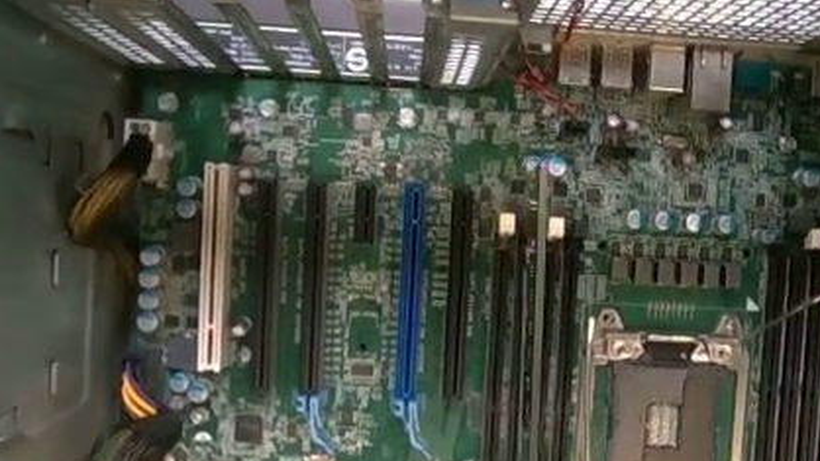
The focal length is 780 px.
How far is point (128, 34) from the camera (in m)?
0.260
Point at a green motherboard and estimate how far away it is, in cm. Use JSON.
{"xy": [381, 224], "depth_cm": 33.5}
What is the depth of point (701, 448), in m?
0.349
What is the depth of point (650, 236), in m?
0.344
